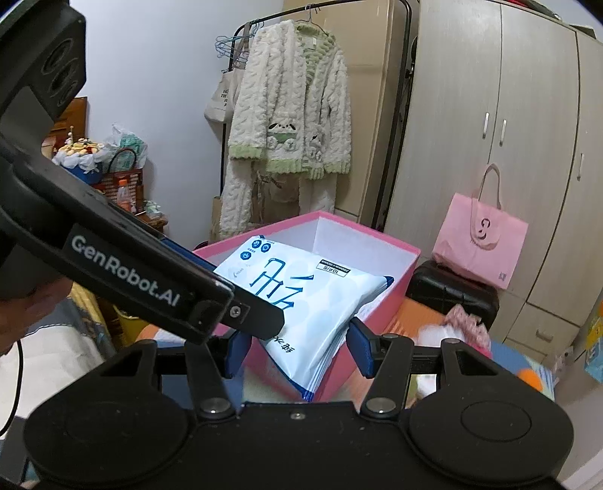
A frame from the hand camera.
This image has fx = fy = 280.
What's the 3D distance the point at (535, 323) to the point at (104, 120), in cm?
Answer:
213.4cm
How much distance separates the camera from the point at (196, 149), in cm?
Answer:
141.6cm
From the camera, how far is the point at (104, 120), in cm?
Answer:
97.2cm
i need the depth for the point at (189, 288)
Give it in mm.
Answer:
74mm
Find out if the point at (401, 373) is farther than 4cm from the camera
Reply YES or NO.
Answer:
YES
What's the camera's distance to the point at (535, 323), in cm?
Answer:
85.0cm
